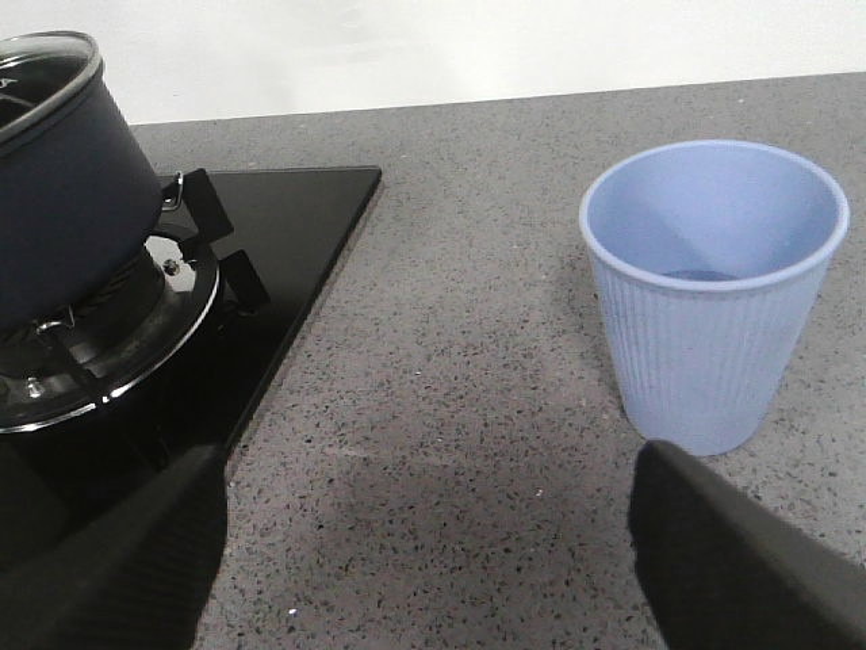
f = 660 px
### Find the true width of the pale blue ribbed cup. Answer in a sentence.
It measures about 0.078 metres.

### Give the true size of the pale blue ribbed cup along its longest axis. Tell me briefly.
close to 0.116 metres

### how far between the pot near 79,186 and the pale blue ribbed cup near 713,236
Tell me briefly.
Around 0.287 metres.

